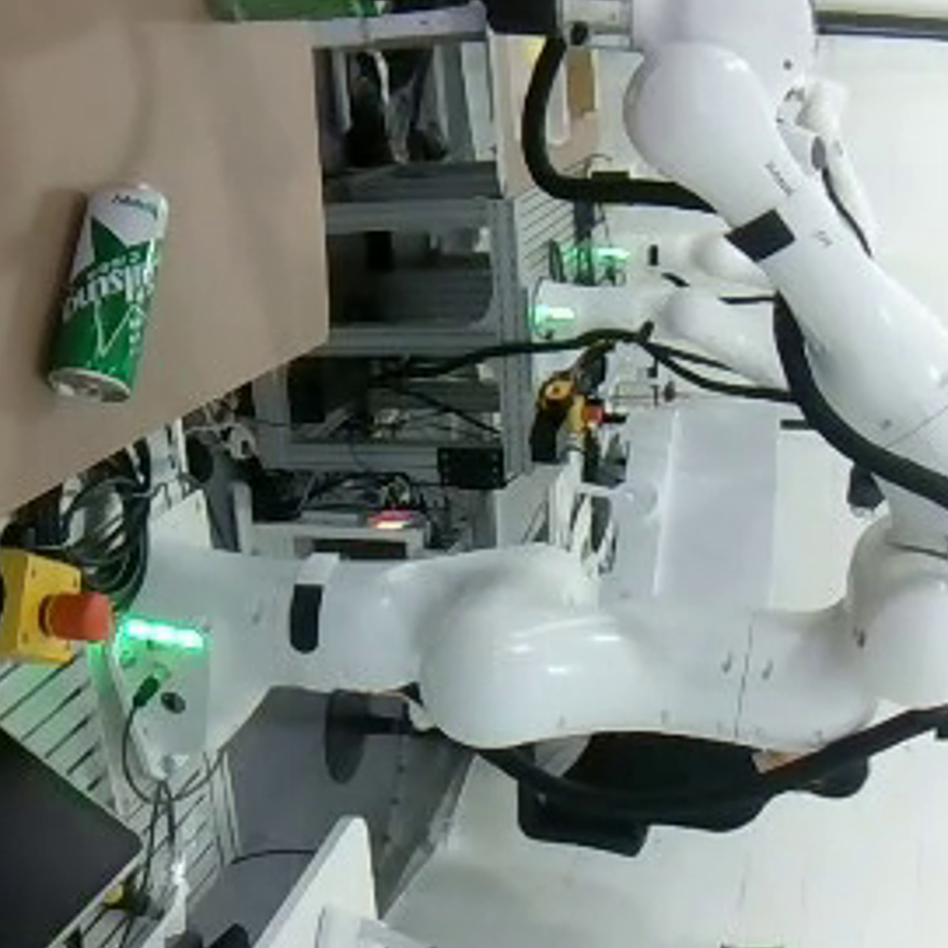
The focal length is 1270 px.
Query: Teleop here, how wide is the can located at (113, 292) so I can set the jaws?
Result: Roughly 5.8 centimeters
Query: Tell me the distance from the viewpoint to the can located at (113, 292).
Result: Roughly 73.1 centimeters
